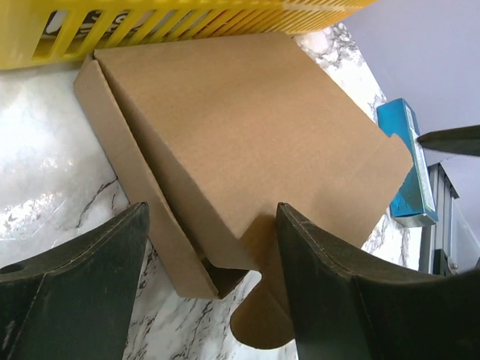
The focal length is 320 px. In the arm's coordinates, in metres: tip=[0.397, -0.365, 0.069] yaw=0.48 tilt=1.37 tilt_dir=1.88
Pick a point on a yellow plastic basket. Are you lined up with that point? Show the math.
Yellow plastic basket: at (28, 19)
Going straight down, the gripper lands at: (211, 210)
Gap right in the picture: about -0.090 m
Gap up in the picture: about 0.049 m
Picture right, in the arm's axes = (cos(yaw), sin(yaw)) = (cos(0.48), sin(0.48)) = (0.887, 0.462)
Picture up, in the arm's axes = (-sin(yaw), cos(yaw)) = (-0.462, 0.887)
Move = gap right * picture right + gap up * picture up = -0.090 * (0.887, 0.462) + 0.049 * (-0.462, 0.887) = (-0.102, 0.002) m
New position = tip + move = (0.397, -0.365) + (-0.102, 0.002) = (0.295, -0.363) m
Length of the move = sqrt((-0.102)^2 + 0.002^2) = 0.102 m
Lined up (within 0.02 m)? 0.102 >= 0.02, so no
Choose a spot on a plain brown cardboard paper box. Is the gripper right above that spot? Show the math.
Plain brown cardboard paper box: at (218, 130)
Going straight down, the gripper lands at: (211, 210)
Gap right in the picture: about 0.002 m
Gap up in the picture: about 0.043 m
Picture right, in the arm's axes = (cos(yaw), sin(yaw)) = (cos(0.48), sin(0.48)) = (0.887, 0.462)
Picture up, in the arm's axes = (-sin(yaw), cos(yaw)) = (-0.462, 0.887)
Move = gap right * picture right + gap up * picture up = 0.002 * (0.887, 0.462) + 0.043 * (-0.462, 0.887) = (-0.018, 0.039) m
New position = tip + move = (0.397, -0.365) + (-0.018, 0.039) = (0.379, -0.326) m
Length of the move = sqrt((-0.018)^2 + 0.039^2) = 0.043 m
Lined up (within 0.02 m)? 0.043 >= 0.02, so no
